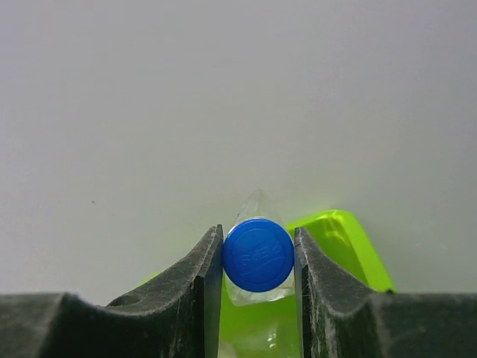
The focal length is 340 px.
Operator: How far laterally do the gripper fingers have to travel to be aligned with the bottle at pixel <257, 256>, in mm?
Robot: left by 2 mm
